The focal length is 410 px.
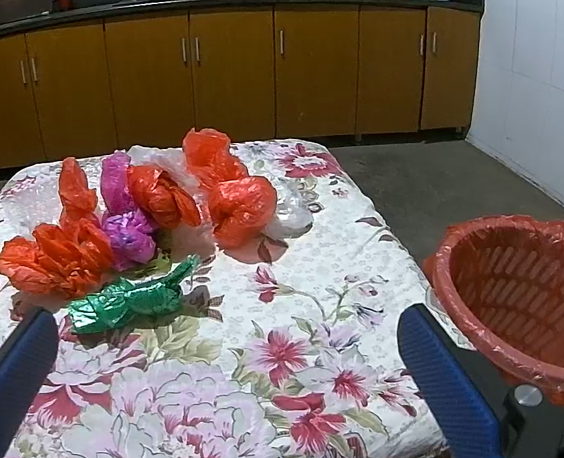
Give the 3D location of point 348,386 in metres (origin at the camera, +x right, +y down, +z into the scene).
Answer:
(0.052, 0.120, 0.294)

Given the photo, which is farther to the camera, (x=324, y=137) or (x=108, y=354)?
(x=324, y=137)

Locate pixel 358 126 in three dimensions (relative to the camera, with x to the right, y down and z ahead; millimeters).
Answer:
(397, -514, 2031)

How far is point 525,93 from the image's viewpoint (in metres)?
1.682

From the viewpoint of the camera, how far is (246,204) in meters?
0.419

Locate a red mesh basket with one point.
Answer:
(540, 295)

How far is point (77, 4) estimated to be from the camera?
182.8 centimetres

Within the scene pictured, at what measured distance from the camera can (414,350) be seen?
0.365 feet

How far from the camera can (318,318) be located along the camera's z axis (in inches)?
14.09

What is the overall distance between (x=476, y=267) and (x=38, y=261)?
51.3 centimetres

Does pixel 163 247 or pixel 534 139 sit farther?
pixel 534 139

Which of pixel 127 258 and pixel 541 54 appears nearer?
pixel 127 258

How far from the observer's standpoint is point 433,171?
1.867m

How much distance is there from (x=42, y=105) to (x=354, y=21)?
1.520 m

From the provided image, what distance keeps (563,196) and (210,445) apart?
1.901 meters

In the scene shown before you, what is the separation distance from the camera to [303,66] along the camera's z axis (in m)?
1.807

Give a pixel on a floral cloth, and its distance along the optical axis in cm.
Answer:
(205,402), 27.9 cm

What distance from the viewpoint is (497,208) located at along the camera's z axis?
5.147 ft

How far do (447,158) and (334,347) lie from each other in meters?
1.916
